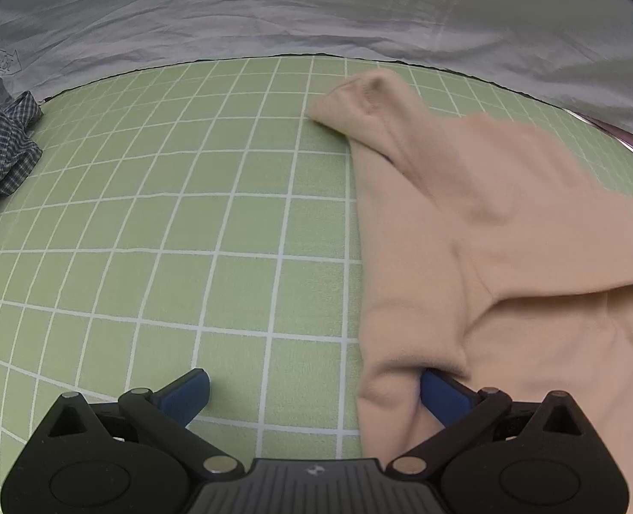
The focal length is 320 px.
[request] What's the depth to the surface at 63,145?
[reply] 255 mm.
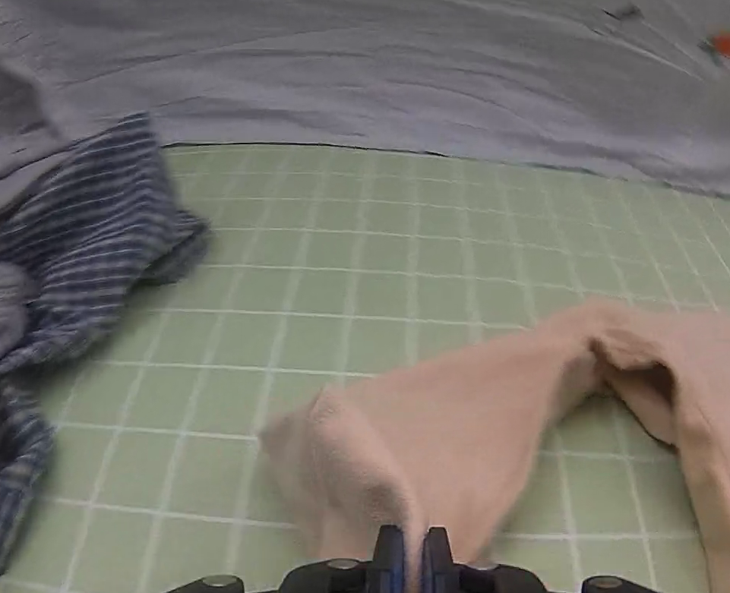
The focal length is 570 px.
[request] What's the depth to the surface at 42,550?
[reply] 213 mm.
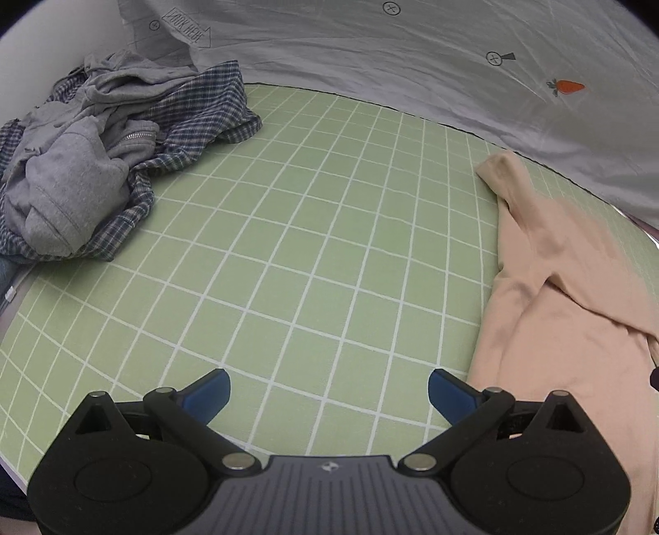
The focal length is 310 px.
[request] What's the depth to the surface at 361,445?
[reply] 187 mm.
